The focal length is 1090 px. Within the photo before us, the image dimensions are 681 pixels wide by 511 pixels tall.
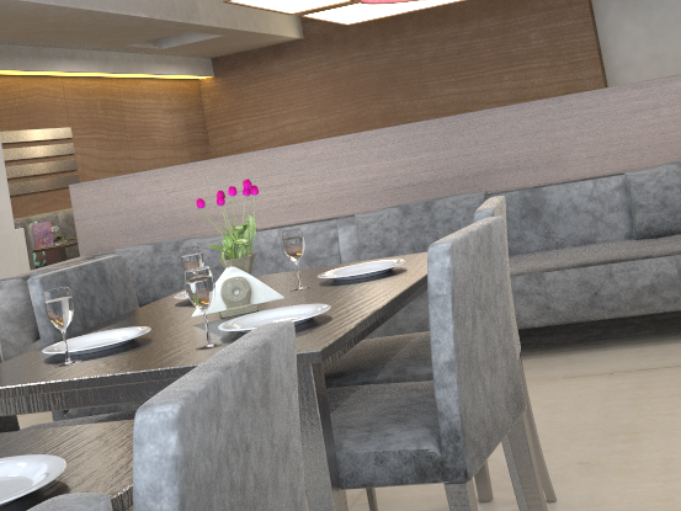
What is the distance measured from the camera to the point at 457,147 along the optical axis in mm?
5152

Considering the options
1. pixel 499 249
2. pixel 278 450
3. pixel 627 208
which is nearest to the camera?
pixel 278 450

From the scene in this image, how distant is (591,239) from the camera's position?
482 centimetres

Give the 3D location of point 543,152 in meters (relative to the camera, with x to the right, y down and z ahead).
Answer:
(0.94, -0.48, 5.04)

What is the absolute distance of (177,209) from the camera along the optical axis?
18.5 ft

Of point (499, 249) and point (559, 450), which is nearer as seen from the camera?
point (499, 249)

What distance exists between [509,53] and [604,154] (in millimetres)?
6056

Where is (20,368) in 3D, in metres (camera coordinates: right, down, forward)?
(-0.61, 0.21, 2.11)

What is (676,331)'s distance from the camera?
4.43 meters

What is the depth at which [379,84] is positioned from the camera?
442 inches

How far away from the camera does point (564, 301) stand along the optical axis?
4282 mm

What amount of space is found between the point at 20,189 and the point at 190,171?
3344mm

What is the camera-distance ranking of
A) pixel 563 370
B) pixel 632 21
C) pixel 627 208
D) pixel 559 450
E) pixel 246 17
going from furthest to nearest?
pixel 632 21
pixel 246 17
pixel 627 208
pixel 563 370
pixel 559 450

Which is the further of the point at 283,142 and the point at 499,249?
the point at 283,142

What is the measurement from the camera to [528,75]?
35.3 ft

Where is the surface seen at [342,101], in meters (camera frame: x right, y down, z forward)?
(0.03, -1.61, 11.37)

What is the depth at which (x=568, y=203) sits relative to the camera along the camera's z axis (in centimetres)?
486

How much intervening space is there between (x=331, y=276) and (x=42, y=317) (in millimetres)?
716

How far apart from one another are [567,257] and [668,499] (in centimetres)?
190

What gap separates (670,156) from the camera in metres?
4.87

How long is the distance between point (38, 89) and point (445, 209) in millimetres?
5046

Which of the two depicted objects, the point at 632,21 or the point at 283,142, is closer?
the point at 632,21

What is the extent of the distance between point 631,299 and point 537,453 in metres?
1.60
